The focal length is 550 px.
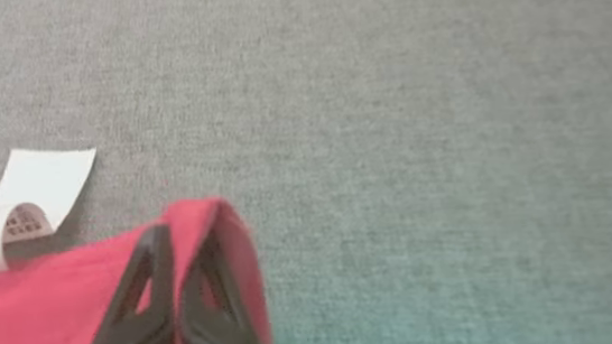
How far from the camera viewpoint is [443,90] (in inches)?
6.32

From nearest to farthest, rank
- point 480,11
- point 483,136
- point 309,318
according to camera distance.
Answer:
point 309,318
point 483,136
point 480,11

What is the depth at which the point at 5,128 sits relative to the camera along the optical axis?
14.7cm

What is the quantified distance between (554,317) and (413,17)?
97 millimetres

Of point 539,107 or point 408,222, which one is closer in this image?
point 408,222

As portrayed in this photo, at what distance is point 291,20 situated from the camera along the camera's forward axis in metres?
0.180

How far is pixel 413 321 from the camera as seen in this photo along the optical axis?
0.120 m

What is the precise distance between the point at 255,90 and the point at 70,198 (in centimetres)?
6.0

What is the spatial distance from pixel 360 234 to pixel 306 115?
0.039 meters

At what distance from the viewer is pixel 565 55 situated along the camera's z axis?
0.560 ft

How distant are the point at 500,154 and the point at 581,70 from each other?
0.040 m

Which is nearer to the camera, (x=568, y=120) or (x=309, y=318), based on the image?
(x=309, y=318)

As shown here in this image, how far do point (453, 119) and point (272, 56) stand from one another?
2.09 inches

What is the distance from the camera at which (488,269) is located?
12.8cm

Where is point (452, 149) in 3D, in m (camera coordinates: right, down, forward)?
(0.034, -0.005, 0.147)

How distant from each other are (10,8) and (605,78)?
0.629 ft

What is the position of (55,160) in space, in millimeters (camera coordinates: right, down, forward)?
(-67, -3, 139)

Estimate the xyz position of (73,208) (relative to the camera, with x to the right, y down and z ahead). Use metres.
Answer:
(-0.058, 0.009, 0.131)

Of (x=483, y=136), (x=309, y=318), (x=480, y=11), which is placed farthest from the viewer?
(x=480, y=11)

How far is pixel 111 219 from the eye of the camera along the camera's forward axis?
0.129 m

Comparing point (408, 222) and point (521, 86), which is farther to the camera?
point (521, 86)

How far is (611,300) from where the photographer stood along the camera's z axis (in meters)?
0.126

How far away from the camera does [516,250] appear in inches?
5.17
